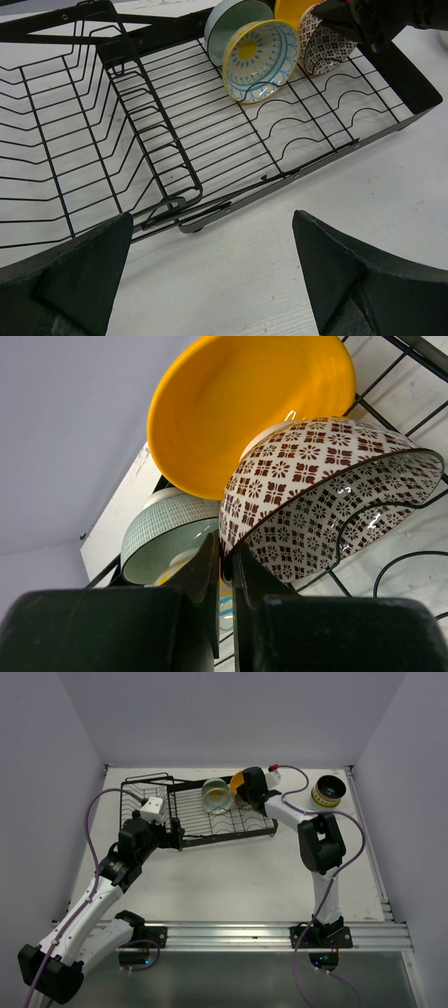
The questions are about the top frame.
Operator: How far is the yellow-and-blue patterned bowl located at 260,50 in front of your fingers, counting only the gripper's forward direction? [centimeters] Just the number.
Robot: 31.7
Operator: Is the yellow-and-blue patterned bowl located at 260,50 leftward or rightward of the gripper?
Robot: right
